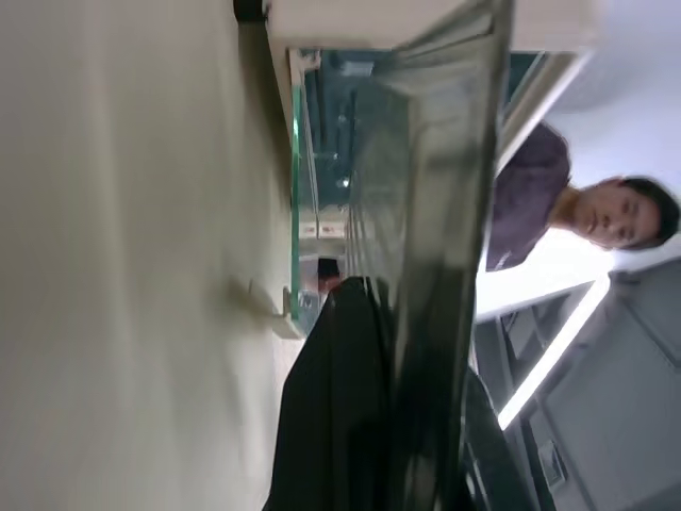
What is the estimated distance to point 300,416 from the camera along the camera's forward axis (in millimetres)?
62

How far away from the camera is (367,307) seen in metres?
0.07

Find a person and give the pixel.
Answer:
(553, 202)

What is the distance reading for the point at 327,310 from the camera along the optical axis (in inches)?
2.94

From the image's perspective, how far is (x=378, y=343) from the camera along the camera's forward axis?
2.63 inches

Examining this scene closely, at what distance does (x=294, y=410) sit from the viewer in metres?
0.06
